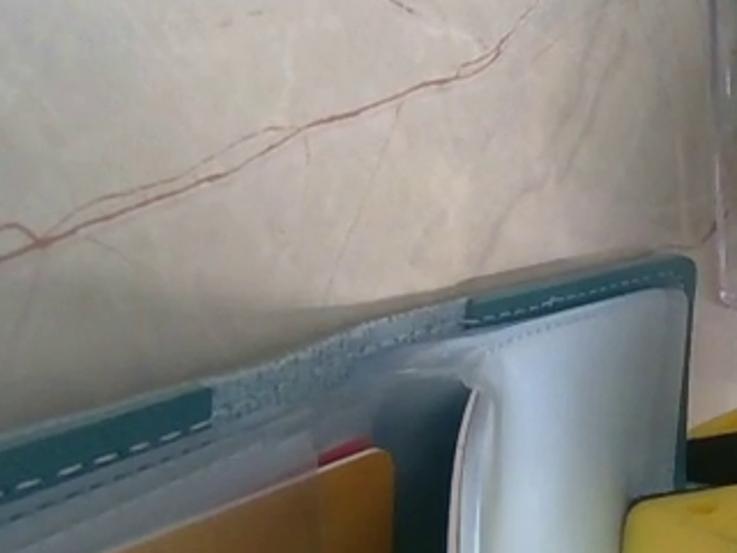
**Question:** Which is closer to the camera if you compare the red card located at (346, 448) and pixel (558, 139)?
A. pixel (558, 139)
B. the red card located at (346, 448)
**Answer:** B.

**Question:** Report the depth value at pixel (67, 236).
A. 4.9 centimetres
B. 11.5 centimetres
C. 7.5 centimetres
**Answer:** C.

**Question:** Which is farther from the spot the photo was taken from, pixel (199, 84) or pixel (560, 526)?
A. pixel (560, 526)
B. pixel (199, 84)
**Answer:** A.

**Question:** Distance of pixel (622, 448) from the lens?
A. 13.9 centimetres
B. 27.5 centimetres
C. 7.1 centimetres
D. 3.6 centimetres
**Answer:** A.

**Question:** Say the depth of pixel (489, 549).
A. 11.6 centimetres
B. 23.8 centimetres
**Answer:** A.

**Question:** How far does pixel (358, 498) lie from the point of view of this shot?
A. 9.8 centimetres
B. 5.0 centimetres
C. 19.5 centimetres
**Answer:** A.

